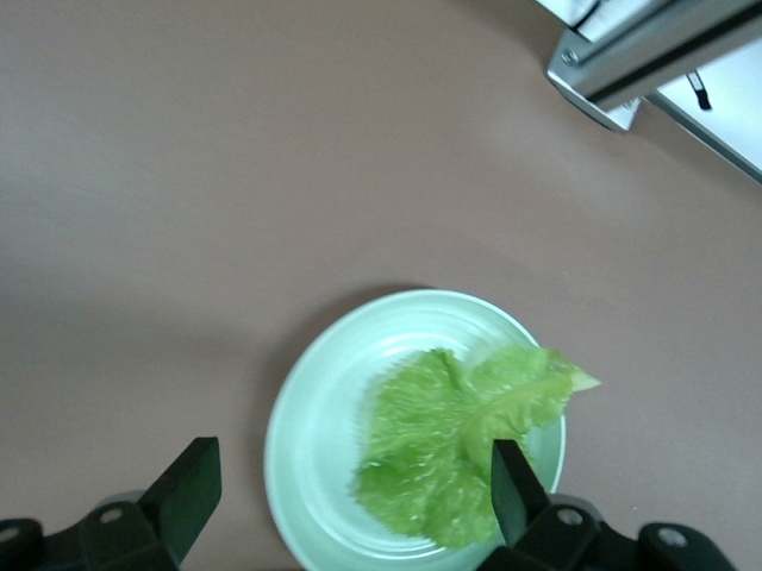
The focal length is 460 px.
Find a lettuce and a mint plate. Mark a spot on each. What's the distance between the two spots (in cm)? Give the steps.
Lettuce: at (458, 434), depth ~ 30.1 cm
Mint plate: at (317, 428), depth ~ 27.9 cm
Gap across the image ~ 9.0 cm
Depth gap = 30.1 - 27.9 = 2.2 cm
Total distance = sqrt(gap across the image**2 + depth gap**2) = sqrt(9.0**2 + 2.2**2) = 9.3 cm
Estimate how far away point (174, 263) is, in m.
0.267
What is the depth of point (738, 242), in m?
0.393
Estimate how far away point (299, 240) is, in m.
0.287
